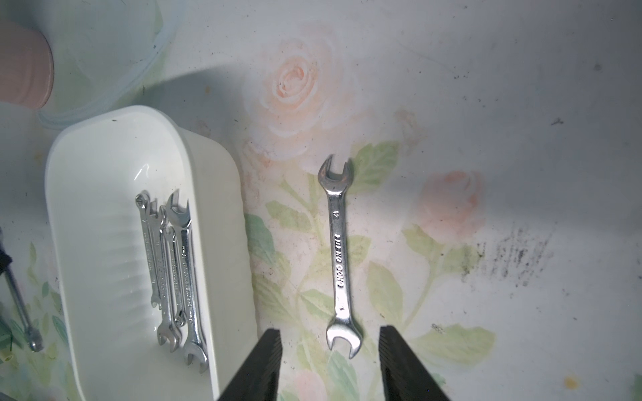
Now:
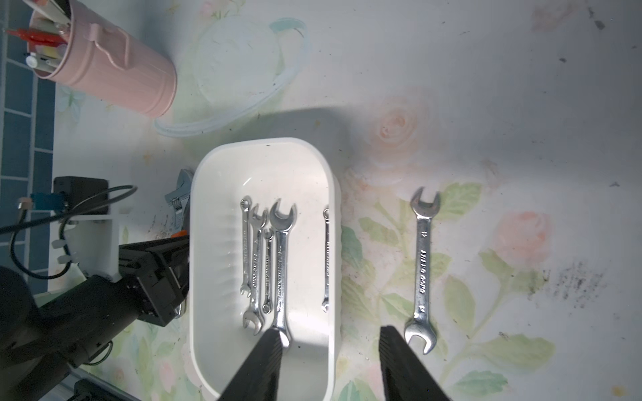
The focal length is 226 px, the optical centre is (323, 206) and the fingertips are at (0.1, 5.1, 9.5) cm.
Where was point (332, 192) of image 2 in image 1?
[191, 173]
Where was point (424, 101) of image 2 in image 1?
[323, 42]
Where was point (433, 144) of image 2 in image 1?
[339, 97]
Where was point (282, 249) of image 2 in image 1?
[186, 250]
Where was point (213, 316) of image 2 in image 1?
[113, 336]
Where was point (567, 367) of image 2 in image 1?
[511, 358]
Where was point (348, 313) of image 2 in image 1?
[267, 318]
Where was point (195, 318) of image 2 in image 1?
[77, 345]
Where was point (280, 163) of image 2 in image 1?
[161, 144]
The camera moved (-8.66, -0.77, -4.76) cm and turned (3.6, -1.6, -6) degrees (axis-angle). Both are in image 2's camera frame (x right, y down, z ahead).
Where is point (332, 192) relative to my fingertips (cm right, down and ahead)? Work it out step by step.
Match in image 1: (191, 173)
Lens distortion: small
With the camera's turn undone = (191, 173) rotated by (-3.6, 1.6, 6) degrees = (204, 175)
Parallax in x = 204 − 332 = -128 px
Pixels from centre = 204 − 323 = -119 px
Depth = (focal length × move right − pixels from centre × move ahead) ÷ parallax = (226 × (-8.66) − (-119) × (-4.76)) ÷ (-128) = (-1957.16 − 566.44) ÷ (-128) = -2523.6 ÷ (-128) = 19.7 cm
Right of the camera = (x − centre x) × depth ÷ focal length = (332 − 323) × 19.7 ÷ 226 = 0.8 cm
Down from the camera = (y − centre y) × depth ÷ focal length = (192 − 206) × 19.7 ÷ 226 = -1.2 cm
From the fingertips = (right, down, depth) − fingertips = (0.8, -1.2, 19.7) − (0.1, 5.1, 9.5) = (0.7, -6.3, 10.2) cm
If I closed now, would that point be between the fingertips? no
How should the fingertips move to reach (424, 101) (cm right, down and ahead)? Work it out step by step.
Match in image 1: (323, 42)
Lens distortion: small
With the camera's turn undone = (323, 42) rotated by (-3.6, 1.6, 6) degrees = (345, 64)
Parallax in x = 345 − 424 = -79 px
Pixels from centre = 345 − 323 = 22 px
Depth = (focal length × move right − pixels from centre × move ahead) ÷ parallax = (226 × (-8.66) − 22 × (-4.76)) ÷ (-79) = (-1957.16 − (-104.72)) ÷ (-79) = -1852.44 ÷ (-79) = 23.4 cm
Right of the camera ≈ 10.5 cm
Down from the camera ≈ -10.3 cm
From the fingertips = (right, down, depth) − fingertips = (10.5, -10.3, 23.4) − (0.1, 5.1, 9.5) = (10.4, -15.4, 13.9) cm
If I closed now, would that point be between the fingertips? no
